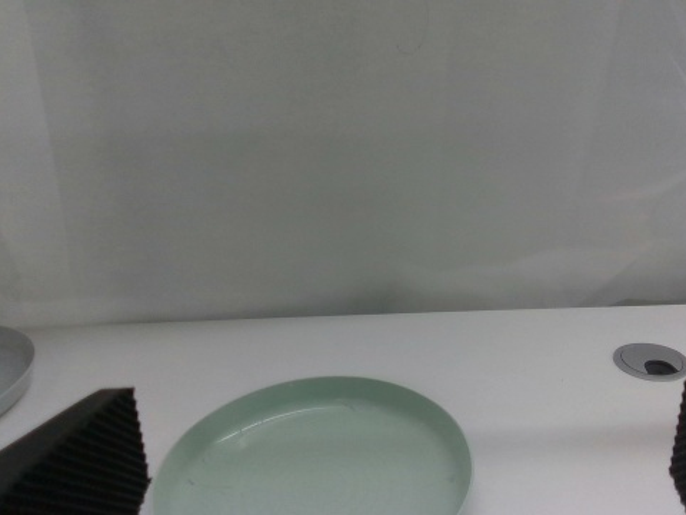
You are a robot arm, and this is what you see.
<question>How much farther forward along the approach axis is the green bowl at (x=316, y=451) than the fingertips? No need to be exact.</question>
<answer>25 centimeters</answer>
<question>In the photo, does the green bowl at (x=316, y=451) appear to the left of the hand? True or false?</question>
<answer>true</answer>
